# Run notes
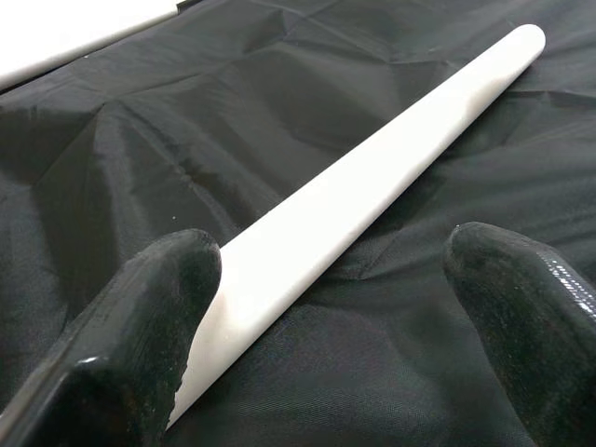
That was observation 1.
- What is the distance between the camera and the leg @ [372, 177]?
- 16.8 centimetres
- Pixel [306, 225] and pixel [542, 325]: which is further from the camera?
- pixel [306, 225]
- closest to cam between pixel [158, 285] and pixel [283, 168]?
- pixel [158, 285]
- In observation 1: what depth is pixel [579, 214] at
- 15.3 centimetres
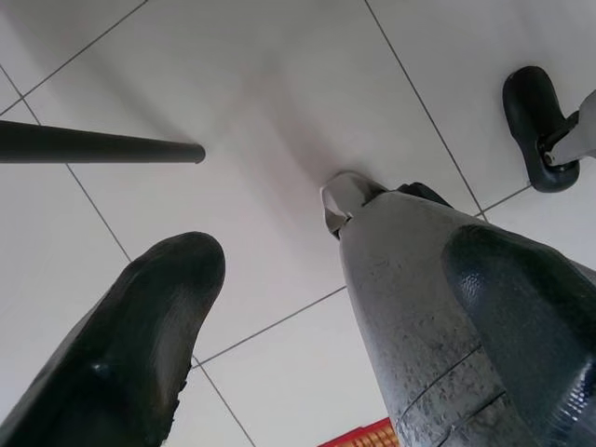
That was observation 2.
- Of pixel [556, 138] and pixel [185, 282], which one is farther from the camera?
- pixel [556, 138]
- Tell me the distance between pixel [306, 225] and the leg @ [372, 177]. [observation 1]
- 3.9 centimetres
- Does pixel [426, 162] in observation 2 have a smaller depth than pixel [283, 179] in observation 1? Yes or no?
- no
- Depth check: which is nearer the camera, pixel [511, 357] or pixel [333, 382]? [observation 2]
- pixel [511, 357]
